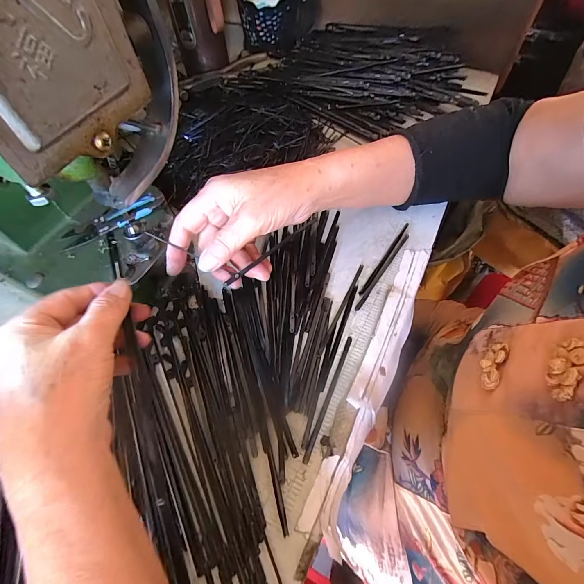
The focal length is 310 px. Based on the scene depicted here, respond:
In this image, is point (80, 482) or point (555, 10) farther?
point (555, 10)

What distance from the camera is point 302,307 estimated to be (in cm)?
27.9

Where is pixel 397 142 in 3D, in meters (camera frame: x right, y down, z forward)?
(0.092, -0.130, 0.273)

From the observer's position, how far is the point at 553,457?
0.530 ft

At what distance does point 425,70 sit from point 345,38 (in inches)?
5.80

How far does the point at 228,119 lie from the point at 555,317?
379 millimetres

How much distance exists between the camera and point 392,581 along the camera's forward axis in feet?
1.000

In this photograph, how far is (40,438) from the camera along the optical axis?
13.7 cm

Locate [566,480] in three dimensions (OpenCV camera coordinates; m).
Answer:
(0.133, 0.091, 0.152)

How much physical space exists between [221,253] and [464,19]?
49.3 cm

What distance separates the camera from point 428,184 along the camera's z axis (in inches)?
11.67

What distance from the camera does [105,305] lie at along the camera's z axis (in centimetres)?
19.8

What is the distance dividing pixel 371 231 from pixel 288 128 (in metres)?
0.172

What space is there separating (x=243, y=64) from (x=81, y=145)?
1.367 ft

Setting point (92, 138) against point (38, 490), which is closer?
point (38, 490)

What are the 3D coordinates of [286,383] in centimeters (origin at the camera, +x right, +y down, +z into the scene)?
(-0.4, 7.1, 24.5)

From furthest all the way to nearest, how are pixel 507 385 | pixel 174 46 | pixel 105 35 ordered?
pixel 174 46, pixel 507 385, pixel 105 35

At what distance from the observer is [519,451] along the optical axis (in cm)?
17.7

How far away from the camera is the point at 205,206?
244mm

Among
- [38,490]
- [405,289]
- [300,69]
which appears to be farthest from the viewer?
[300,69]

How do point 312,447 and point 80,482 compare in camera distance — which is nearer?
point 80,482

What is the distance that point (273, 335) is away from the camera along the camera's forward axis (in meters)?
0.266

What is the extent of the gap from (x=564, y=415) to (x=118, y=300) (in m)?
0.269
